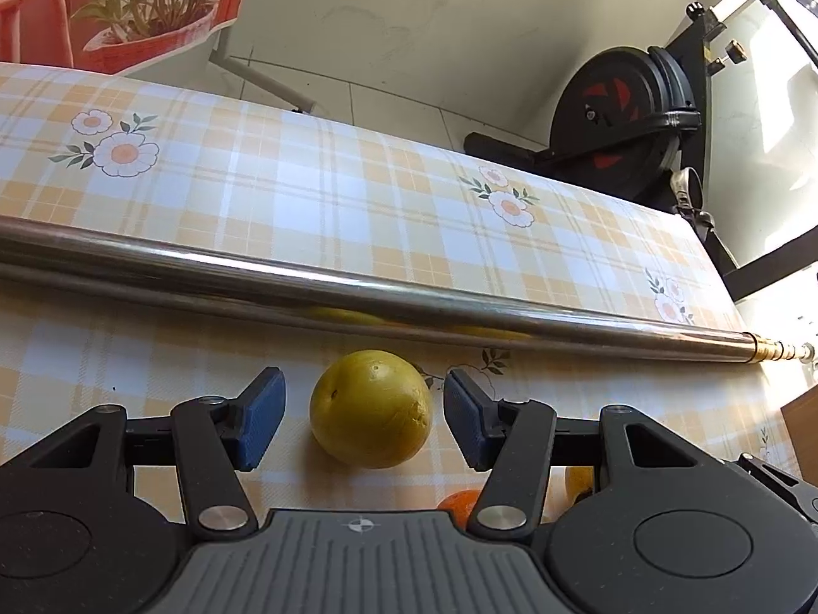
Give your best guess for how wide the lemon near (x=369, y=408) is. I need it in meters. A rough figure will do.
It measures about 0.05 meters.
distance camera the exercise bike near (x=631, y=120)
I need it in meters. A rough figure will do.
Around 0.97 meters.
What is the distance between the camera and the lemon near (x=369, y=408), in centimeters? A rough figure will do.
Approximately 16 centimeters.
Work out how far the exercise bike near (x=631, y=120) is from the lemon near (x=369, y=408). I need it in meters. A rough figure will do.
Approximately 1.11 meters.
